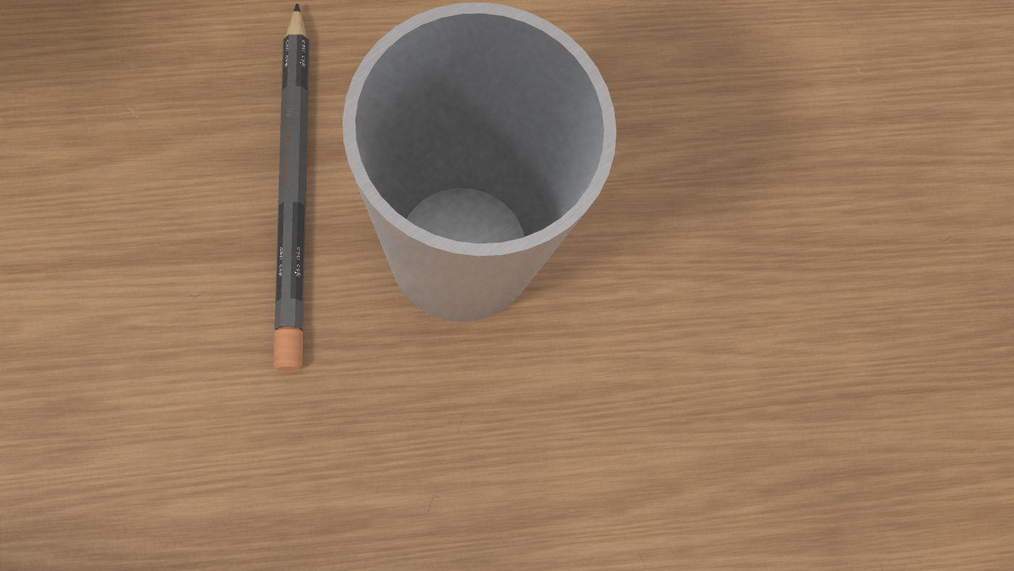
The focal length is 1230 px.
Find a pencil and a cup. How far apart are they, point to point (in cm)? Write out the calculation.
Pencil: at (292, 198), depth ≈ 37.9 cm
Cup: at (476, 151), depth ≈ 36.5 cm
Difference in the image plane ≈ 5.9 cm
Depth difference = 37.9 - 36.5 = 1.4 cm
Straight-line distance = sqrt(difference in the image plane^2 + depth difference^2) = sqrt(5.9^2 + 1.4^2) = 6.1 cm
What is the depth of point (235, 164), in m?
0.39
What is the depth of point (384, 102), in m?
0.31
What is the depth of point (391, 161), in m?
0.34
